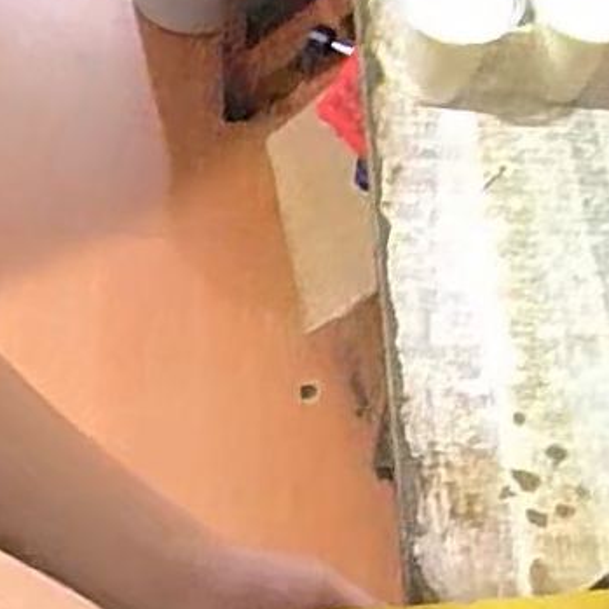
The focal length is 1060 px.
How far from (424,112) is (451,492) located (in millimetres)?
306

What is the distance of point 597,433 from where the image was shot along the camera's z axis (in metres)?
0.69

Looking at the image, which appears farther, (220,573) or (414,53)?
(414,53)

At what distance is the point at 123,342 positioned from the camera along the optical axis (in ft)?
5.27

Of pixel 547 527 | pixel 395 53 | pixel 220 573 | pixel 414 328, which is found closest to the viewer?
pixel 220 573

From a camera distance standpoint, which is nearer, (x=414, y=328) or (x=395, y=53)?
(x=414, y=328)

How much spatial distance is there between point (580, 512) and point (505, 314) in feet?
0.49

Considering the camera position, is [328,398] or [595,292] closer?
[595,292]

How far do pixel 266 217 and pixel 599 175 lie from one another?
706 millimetres

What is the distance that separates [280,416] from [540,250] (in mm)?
781

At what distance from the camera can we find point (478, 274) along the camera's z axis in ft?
2.46

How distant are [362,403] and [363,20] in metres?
0.67

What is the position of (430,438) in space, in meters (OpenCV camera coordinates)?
(0.082, 0.088, 0.687)

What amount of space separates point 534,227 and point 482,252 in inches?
1.82

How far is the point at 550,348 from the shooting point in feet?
2.39

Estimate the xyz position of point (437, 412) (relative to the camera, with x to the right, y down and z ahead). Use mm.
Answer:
(87, 72, 697)

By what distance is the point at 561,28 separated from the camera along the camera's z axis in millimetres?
772

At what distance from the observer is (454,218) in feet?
2.53

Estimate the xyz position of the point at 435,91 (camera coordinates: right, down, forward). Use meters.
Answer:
(0.098, -0.160, 0.809)

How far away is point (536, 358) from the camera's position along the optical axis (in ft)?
2.37

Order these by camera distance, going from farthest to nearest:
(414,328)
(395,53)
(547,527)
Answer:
1. (395,53)
2. (414,328)
3. (547,527)

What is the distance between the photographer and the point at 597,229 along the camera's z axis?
2.561ft

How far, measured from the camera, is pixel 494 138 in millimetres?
809
